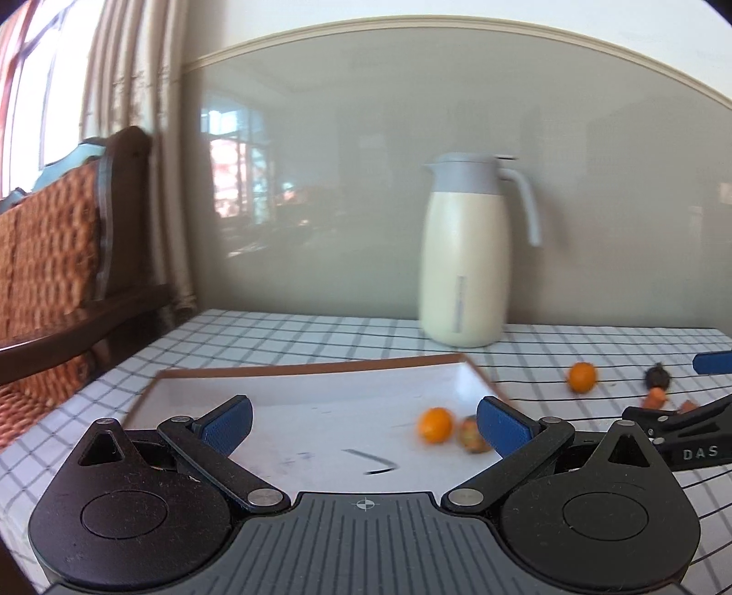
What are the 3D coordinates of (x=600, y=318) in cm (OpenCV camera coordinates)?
(46.0, 0.5, 55.4)

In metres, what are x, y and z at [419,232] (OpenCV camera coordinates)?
(0.095, -0.145, 0.578)

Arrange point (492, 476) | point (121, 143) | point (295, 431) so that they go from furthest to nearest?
point (121, 143) → point (295, 431) → point (492, 476)

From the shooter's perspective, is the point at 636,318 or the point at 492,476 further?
the point at 636,318

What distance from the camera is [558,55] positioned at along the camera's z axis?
41.6cm

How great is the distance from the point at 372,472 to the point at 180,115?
29.13 inches

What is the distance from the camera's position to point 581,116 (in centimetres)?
44.9

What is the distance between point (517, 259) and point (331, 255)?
336 millimetres

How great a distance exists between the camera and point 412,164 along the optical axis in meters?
0.543

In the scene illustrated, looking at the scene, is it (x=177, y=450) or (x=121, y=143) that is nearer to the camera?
(x=177, y=450)

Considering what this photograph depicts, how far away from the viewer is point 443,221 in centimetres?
44.2

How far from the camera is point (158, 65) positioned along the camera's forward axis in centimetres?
48.7

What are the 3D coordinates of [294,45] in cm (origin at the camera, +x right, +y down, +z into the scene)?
(-13.6, -52.5, 49.9)

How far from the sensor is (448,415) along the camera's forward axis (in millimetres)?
286

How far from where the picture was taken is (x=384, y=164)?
21.74 inches

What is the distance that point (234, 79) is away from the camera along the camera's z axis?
21.15 inches

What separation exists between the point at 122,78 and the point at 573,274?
3.402ft

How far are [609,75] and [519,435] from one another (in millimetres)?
721

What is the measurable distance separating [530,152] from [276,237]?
0.494m

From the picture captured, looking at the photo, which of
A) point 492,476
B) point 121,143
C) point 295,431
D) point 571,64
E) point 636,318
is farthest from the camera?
point 636,318

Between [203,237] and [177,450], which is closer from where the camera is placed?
[177,450]

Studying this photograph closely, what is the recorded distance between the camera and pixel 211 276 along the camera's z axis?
679mm

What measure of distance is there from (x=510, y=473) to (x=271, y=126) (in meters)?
0.667
